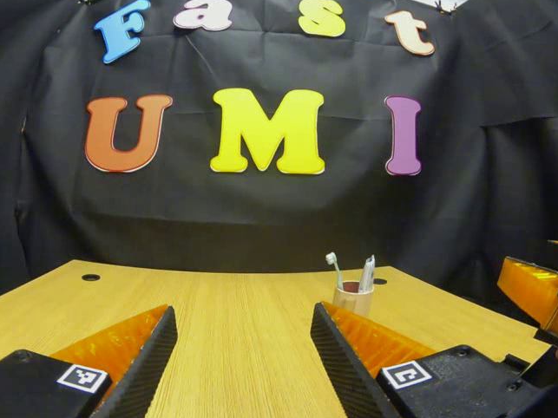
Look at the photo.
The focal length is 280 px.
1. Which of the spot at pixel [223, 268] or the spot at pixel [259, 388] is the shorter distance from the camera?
The spot at pixel [259, 388].
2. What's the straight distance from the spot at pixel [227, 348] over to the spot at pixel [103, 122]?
61.2 cm.
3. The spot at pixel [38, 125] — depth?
49.3 cm.
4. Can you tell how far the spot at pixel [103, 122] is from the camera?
54.1 cm.
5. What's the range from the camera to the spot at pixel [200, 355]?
31.4 cm.
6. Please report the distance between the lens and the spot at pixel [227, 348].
34.4 cm.
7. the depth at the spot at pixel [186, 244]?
61.2 cm.
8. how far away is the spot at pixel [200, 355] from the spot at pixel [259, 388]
10.0 cm.
